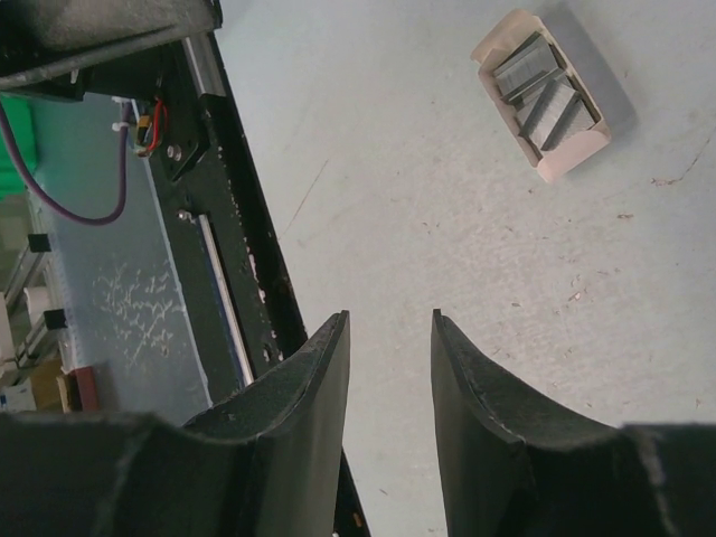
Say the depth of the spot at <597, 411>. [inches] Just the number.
7.8
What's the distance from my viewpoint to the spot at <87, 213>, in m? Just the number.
0.628
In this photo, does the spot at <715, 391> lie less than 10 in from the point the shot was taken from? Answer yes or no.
Yes.
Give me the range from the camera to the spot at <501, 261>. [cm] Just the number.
22.6
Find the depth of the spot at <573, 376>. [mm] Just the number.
206
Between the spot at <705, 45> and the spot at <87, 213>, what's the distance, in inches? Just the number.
25.8
